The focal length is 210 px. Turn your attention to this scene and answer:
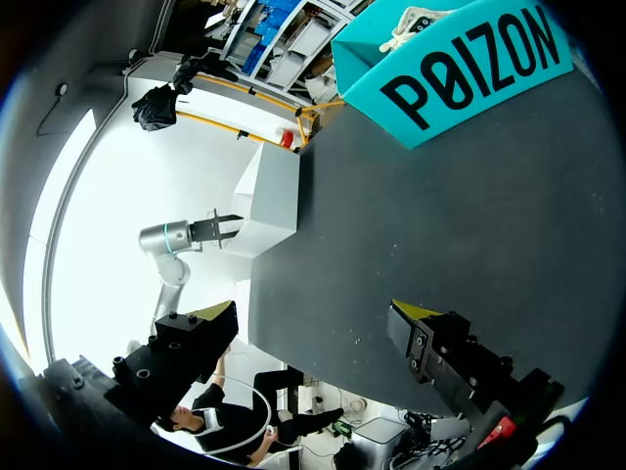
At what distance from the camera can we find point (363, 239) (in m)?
0.362

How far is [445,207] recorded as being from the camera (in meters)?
0.238

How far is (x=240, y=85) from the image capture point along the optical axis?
68.87 inches

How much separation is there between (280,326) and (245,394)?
1580 mm

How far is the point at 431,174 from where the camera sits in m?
0.263

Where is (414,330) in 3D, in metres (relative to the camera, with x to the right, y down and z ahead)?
(0.045, 0.044, 0.078)

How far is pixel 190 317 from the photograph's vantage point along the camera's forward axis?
0.247ft

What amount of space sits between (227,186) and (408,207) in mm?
1890

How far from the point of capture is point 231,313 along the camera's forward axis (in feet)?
0.338

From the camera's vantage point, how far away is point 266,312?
0.648 m

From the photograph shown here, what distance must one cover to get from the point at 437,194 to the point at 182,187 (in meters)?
1.961

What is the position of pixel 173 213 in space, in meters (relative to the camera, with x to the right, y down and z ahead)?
(-1.234, -0.164, 1.513)

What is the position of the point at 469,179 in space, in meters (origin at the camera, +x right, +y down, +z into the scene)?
(0.204, -0.070, 0.210)

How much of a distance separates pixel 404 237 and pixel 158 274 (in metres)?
0.660

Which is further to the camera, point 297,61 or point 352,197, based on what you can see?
point 297,61

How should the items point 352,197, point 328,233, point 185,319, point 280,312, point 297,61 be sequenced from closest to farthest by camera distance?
1. point 185,319
2. point 352,197
3. point 328,233
4. point 280,312
5. point 297,61

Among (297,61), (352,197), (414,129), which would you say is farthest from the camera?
(297,61)

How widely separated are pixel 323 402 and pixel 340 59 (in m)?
1.937

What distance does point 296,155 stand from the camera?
68.6 centimetres

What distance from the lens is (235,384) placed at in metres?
1.387

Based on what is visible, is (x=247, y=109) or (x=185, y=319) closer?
(x=185, y=319)

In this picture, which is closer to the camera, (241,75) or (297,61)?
(297,61)

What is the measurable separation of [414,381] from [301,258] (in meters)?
0.393
